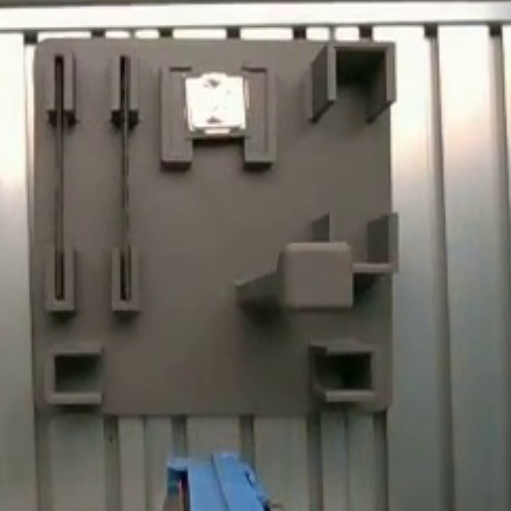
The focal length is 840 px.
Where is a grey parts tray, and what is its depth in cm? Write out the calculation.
Location: (214, 222)
Edges: (214, 43), (214, 412)
Size in the image = 412 − 43 = 369 px
True size ≈ 21.4 cm
Distance = focal length × true size ÷ size in the image = 840 × 21.4 ÷ 369 = 48.7 cm
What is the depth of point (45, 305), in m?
0.46
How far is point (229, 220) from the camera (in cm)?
48.5
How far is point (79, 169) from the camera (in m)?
0.48
